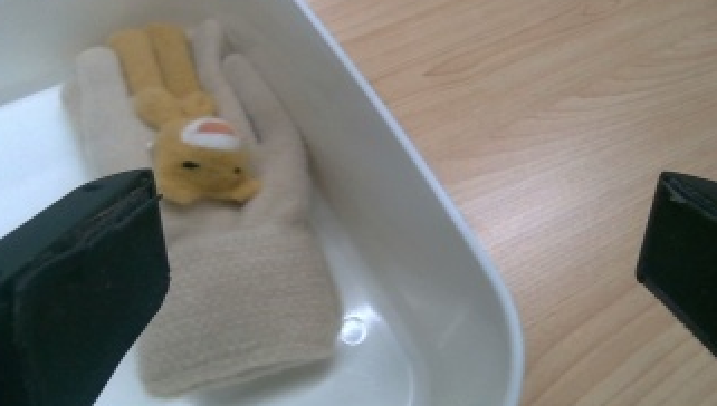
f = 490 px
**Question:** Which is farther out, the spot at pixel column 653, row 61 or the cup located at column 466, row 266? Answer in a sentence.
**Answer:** I don't see any cup in this image.

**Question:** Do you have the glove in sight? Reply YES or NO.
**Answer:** YES

